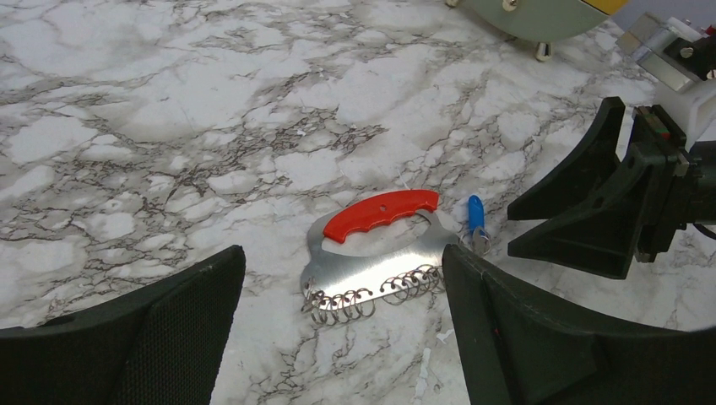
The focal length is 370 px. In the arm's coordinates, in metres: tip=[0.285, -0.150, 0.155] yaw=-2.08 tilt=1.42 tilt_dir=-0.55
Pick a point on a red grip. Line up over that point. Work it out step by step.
Red grip: pixel (374, 213)
Spot straight below the gripper: (302, 330)
Offset right in the picture ≈ 0.055 m
Offset up in the picture ≈ 0.102 m
Picture right, in the arm's axes = (cos(yaw), sin(yaw)) = (cos(-2.08), sin(-2.08)) = (-0.487, -0.873)
Picture up, in the arm's axes = (-sin(yaw), cos(yaw)) = (0.873, -0.487)
Move = offset right · picture right + offset up · picture up = 0.055 · (-0.487, -0.873) + 0.102 · (0.873, -0.487) = (0.062, -0.098) m
Goal = tip + move = (0.285, -0.150) + (0.062, -0.098) = (0.347, -0.248) m
Length of the move = √(0.062² + (-0.098)²) = 0.116 m
Lined up before the move (within 0.02 m)? 0.116 ≥ 0.02, so no
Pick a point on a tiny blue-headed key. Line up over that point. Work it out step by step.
Tiny blue-headed key: pixel (475, 208)
Spot straight below the gripper: (302, 330)
Offset right in the picture ≈ 0.154 m
Offset up in the picture ≈ 0.117 m
Picture right, in the arm's axes = (cos(yaw), sin(yaw)) = (cos(-2.08), sin(-2.08)) = (-0.487, -0.873)
Picture up, in the arm's axes = (-sin(yaw), cos(yaw)) = (0.873, -0.487)
Move = offset right · picture right + offset up · picture up = 0.154 · (-0.487, -0.873) + 0.117 · (0.873, -0.487) = (0.027, -0.191) m
Goal = tip + move = (0.285, -0.150) + (0.027, -0.191) = (0.312, -0.341) m
Length of the move = √(0.027² + (-0.191)²) = 0.193 m
Lined up before the move (within 0.02 m)? 0.193 ≥ 0.02, so no
